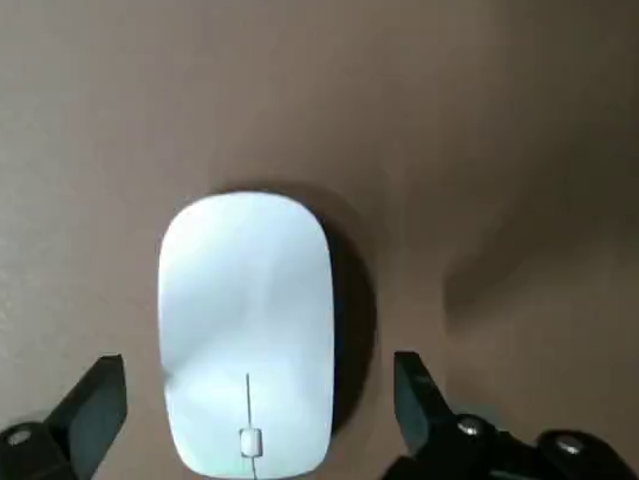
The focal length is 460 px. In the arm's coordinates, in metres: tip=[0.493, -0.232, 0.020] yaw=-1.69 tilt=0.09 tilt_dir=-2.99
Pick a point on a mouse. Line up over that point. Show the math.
Mouse: at (246, 328)
Where the gripper would land: (263, 358)
Gap right in the picture ~ -0.006 m
Gap up in the picture ~ 0.012 m
Picture right, in the arm's axes = (cos(yaw), sin(yaw)) = (cos(-1.69), sin(-1.69)) = (-0.119, -0.993)
Picture up, in the arm's axes = (-sin(yaw), cos(yaw)) = (0.993, -0.119)
Move = gap right * picture right + gap up * picture up = -0.006 * (-0.119, -0.993) + 0.012 * (0.993, -0.119) = (0.013, 0.005) m
Goal = tip + move = (0.493, -0.232) + (0.013, 0.005) = (0.506, -0.227) m
Distance to move = sqrt(0.013**2 + 0.005**2) = 0.014 m
Lined up to begin with (within 0.02 m)? 0.014 < 0.02, so yes
